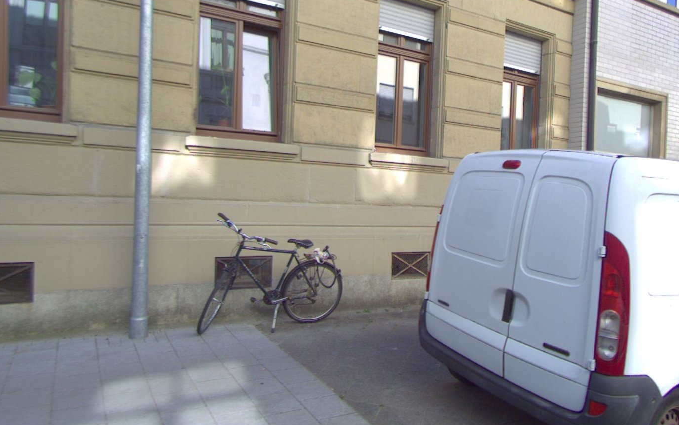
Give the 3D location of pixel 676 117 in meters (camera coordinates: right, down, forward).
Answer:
(6.50, -1.76, 9.15)

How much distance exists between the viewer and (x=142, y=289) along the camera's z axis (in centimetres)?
482

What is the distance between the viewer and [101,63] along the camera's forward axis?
4.77 m

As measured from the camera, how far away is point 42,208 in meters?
4.61

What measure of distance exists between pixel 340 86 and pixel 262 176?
4.83 ft

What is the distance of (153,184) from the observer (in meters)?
5.04

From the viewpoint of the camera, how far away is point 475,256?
3.07 metres

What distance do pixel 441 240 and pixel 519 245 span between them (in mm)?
724

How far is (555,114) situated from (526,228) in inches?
235

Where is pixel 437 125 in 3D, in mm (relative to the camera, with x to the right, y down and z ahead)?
(1371, -1175, 6803)

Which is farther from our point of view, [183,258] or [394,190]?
[394,190]

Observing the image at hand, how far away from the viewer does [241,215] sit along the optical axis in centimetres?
544

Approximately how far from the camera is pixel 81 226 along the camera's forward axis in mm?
4739

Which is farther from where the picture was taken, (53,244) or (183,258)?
(183,258)

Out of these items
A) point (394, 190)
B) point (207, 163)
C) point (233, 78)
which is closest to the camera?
point (207, 163)

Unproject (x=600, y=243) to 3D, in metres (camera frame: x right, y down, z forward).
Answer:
(1.31, 0.15, 2.40)

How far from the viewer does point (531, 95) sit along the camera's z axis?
8026mm

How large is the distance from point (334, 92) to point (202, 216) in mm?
2117

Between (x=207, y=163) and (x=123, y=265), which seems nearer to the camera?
(x=123, y=265)

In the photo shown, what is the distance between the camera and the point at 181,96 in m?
5.12

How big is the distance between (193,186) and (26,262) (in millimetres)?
1608

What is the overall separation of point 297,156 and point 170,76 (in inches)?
62.7

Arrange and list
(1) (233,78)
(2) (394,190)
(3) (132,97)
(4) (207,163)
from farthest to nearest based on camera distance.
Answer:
(2) (394,190) > (1) (233,78) > (4) (207,163) > (3) (132,97)
